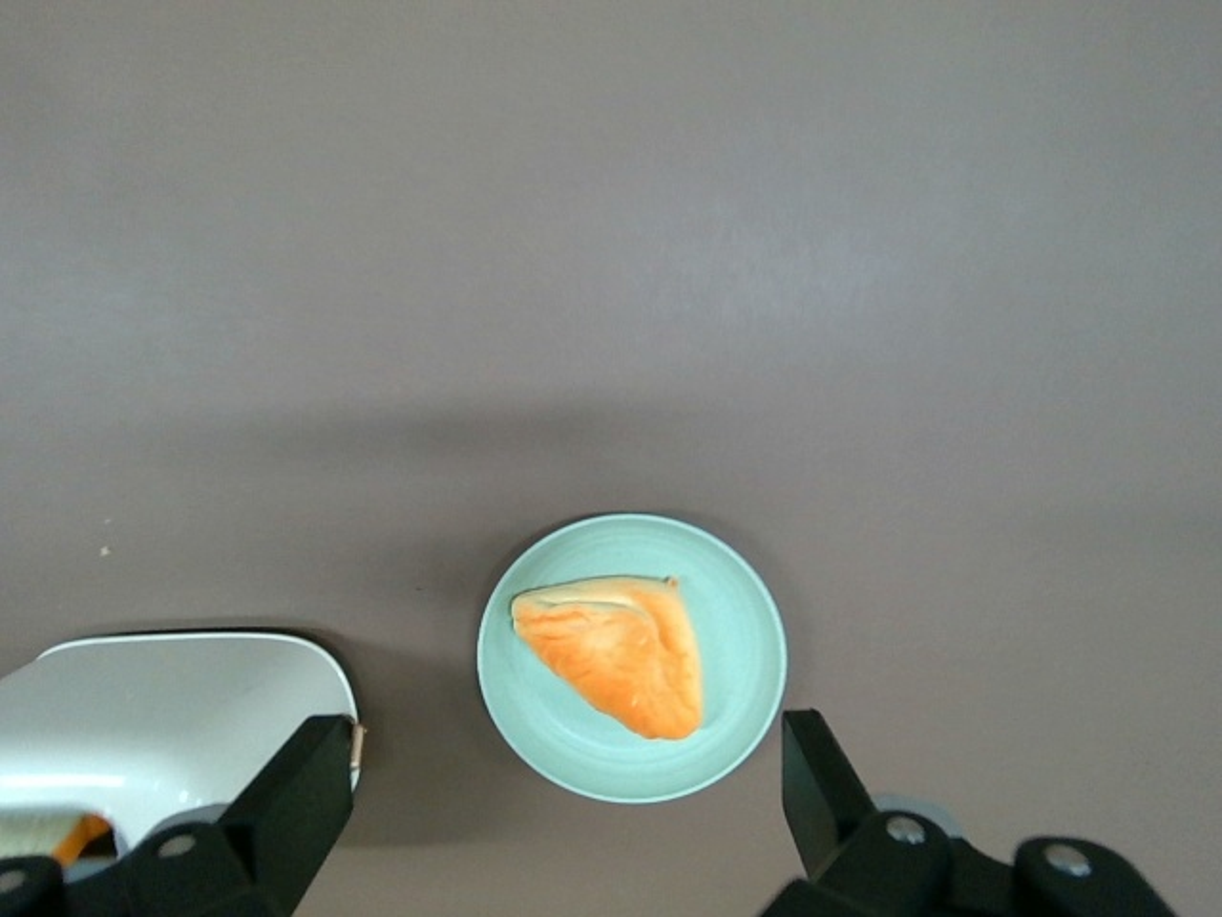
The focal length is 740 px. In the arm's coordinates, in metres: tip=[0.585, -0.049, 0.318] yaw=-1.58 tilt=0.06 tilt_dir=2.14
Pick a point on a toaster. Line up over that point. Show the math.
Toaster: at (184, 717)
Where the gripper would land: (632, 460)
Gap right in the picture: about -0.239 m
Gap up in the picture: about -0.116 m
Picture right, in the arm's axes = (cos(yaw), sin(yaw)) = (cos(-1.58), sin(-1.58)) = (-0.009, -1.000)
Picture up, in the arm's axes = (-sin(yaw), cos(yaw)) = (1.000, -0.009)
Move = gap right * picture right + gap up * picture up = -0.239 * (-0.009, -1.000) + (-0.116) * (1.000, -0.009) = (-0.114, 0.240) m
Goal = tip + move = (0.585, -0.049) + (-0.114, 0.240) = (0.471, 0.191) m
Distance to move = sqrt((-0.114)^2 + 0.240^2) = 0.266 m
Already lined up (within 0.02 m)? 0.266 >= 0.02, so no
